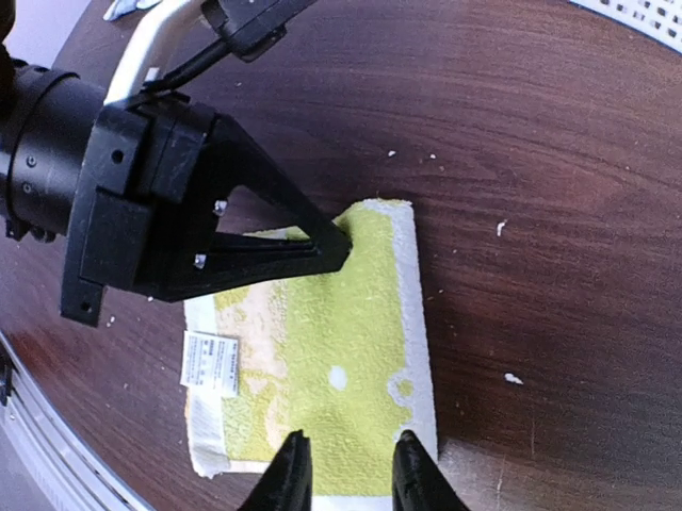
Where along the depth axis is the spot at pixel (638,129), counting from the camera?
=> ~137 millimeters
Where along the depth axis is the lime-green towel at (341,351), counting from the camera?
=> ~143 millimeters
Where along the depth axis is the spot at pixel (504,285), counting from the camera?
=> ~152 millimeters
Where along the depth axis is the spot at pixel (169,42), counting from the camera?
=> ~93 millimeters
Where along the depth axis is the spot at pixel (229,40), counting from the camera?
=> ~93 millimeters
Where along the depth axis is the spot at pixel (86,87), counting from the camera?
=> ~95 millimeters
